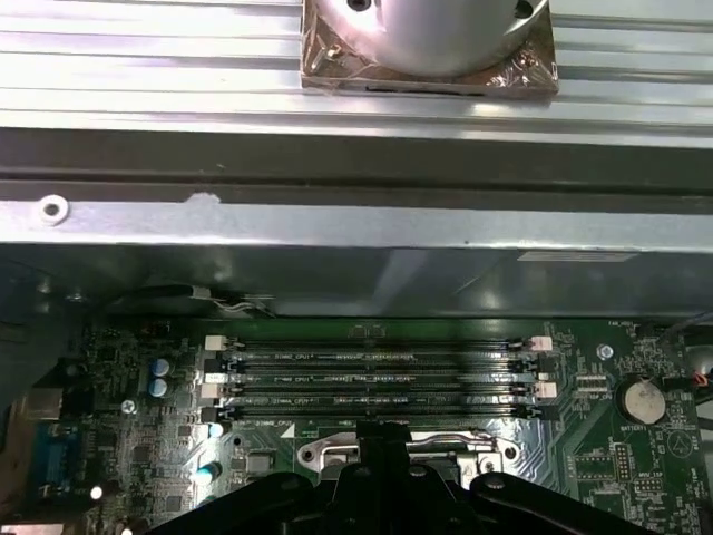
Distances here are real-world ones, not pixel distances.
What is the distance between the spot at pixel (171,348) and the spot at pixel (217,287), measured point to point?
Estimated: 64 mm.
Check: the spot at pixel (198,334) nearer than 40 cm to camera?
yes
